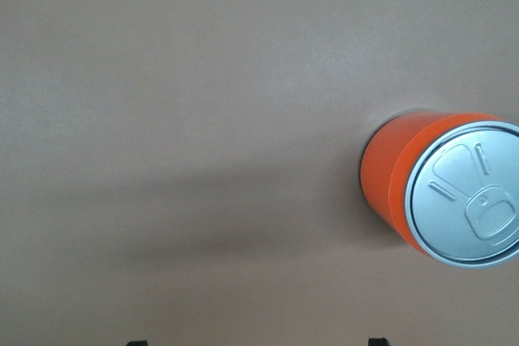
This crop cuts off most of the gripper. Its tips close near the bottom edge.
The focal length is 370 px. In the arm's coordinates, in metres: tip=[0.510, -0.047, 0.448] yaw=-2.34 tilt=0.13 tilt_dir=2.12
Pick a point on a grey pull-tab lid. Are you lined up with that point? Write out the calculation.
Grey pull-tab lid: at (481, 190)
Where the gripper would land: (282, 179)
Offset right in the image: about 0.219 m
Offset up in the image: about 0.018 m, ignoring height (the point only appears below the landing spot because of the viewpoint)
Image right, in the arm's axes = (cos(yaw), sin(yaw)) = (cos(-2.34), sin(-2.34)) = (-0.696, -0.718)
Image up, in the arm's axes = (-sin(yaw), cos(yaw)) = (0.718, -0.696)
Move = offset right * image right + offset up * image up = 0.219 * (-0.696, -0.718) + 0.018 * (0.718, -0.696) = (-0.139, -0.170) m
Goal = tip + move = (0.510, -0.047) + (-0.139, -0.170) = (0.371, -0.217) m
Distance to move = sqrt((-0.139)^2 + (-0.170)^2) = 0.220 m
Lined up (within 0.02 m)? 0.220 >= 0.02, so no
